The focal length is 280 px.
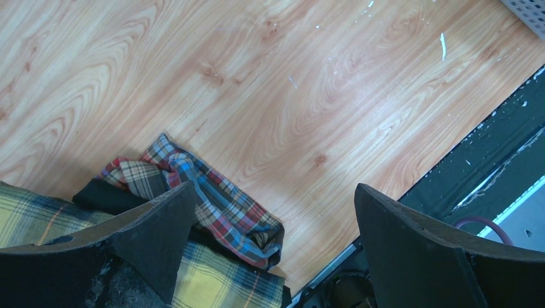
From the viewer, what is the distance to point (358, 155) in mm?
360

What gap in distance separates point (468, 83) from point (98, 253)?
0.425 meters

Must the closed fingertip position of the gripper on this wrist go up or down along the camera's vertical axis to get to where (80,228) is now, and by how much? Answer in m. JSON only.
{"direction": "down", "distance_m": 0.049}

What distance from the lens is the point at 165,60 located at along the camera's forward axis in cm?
32.7

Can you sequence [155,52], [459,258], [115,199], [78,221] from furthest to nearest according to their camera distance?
1. [155,52]
2. [115,199]
3. [78,221]
4. [459,258]

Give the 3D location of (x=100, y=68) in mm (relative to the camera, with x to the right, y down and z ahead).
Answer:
(-208, -104, 323)

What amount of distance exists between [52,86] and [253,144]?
0.246 m

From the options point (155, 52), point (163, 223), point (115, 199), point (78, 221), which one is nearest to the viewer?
point (163, 223)

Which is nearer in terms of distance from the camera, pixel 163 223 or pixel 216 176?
pixel 163 223

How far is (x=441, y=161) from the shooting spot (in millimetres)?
368

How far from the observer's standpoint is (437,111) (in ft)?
1.173

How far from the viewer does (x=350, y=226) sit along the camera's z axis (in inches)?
14.73

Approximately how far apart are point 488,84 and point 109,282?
444mm

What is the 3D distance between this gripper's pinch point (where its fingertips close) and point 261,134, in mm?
204

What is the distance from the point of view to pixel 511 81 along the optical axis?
0.357 metres

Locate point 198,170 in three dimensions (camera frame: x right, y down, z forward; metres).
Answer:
(-0.094, 0.016, 0.331)

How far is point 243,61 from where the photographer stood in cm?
33.3

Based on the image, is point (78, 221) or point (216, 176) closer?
point (78, 221)

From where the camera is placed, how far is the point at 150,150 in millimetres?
327

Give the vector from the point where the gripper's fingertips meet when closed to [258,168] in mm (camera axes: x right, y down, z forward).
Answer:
(-23, -3, 204)

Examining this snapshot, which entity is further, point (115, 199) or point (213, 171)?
point (213, 171)

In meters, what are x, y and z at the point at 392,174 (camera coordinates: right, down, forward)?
(0.152, 0.023, 0.366)

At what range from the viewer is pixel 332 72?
342 mm

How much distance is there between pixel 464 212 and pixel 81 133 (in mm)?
507

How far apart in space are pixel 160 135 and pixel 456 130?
37.6 centimetres

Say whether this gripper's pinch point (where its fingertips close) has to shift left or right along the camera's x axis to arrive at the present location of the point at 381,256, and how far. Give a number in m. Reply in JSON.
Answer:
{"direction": "right", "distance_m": 0.043}

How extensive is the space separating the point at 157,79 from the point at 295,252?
28.1cm
